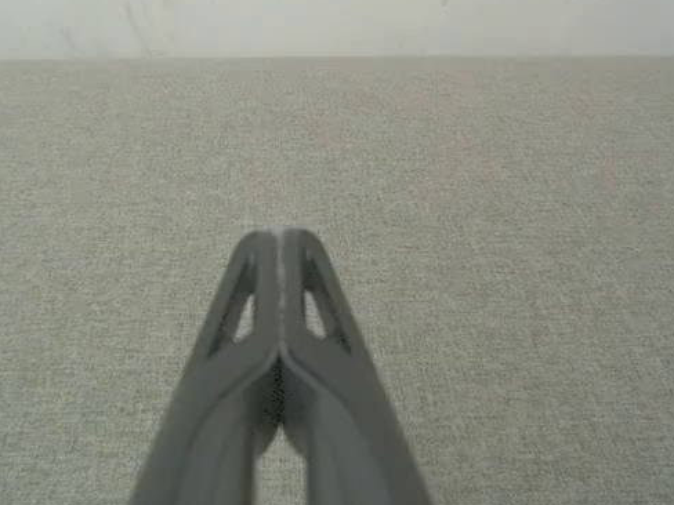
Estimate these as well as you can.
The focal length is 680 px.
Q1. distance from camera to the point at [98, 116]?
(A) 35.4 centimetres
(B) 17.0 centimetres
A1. A

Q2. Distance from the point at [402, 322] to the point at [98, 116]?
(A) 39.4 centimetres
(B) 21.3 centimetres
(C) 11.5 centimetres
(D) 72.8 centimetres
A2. B

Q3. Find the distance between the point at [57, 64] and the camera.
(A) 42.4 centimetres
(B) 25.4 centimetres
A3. A

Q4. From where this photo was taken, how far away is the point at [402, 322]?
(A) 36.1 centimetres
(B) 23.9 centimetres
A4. B

